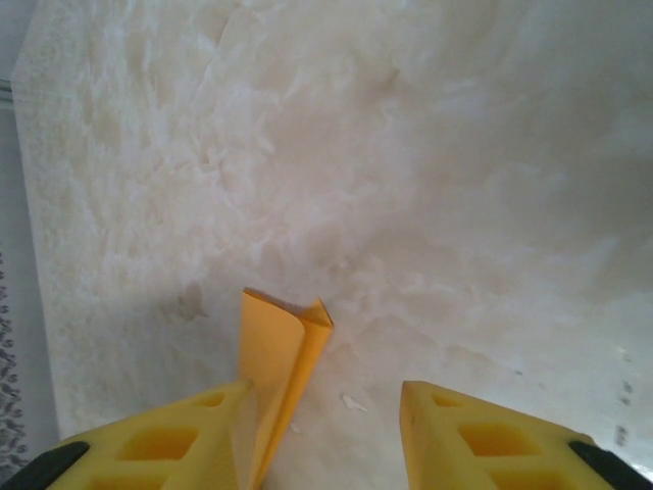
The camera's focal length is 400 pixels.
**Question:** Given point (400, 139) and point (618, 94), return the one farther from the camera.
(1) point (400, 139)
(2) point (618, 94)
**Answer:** 1

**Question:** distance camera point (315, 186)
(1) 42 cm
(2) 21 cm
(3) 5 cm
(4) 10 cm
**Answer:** 2

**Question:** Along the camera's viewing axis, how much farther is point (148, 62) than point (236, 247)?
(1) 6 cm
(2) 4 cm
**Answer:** 1

